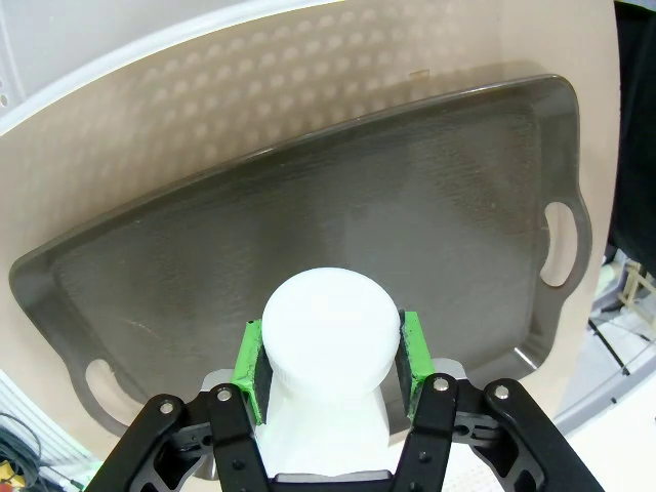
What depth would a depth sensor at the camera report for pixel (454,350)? 0.316 m
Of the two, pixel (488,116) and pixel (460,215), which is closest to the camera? Pixel (488,116)
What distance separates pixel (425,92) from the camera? 0.196 m
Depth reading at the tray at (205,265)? 0.225 m
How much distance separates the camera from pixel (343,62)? 0.179 m
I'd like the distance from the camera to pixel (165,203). 0.197 m
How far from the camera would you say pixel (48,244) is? 0.182 m
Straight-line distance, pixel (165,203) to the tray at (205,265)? 0.048 m
